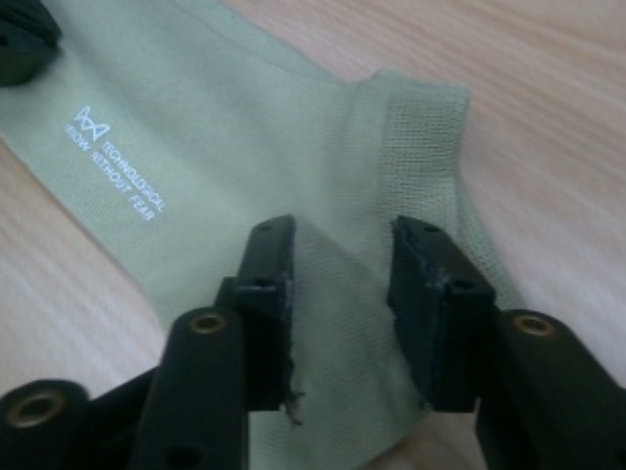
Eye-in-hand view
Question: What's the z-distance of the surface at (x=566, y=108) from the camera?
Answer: about 5.0 inches

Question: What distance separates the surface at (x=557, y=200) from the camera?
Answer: about 4.7 inches

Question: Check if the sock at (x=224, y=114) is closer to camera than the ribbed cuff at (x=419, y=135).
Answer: no

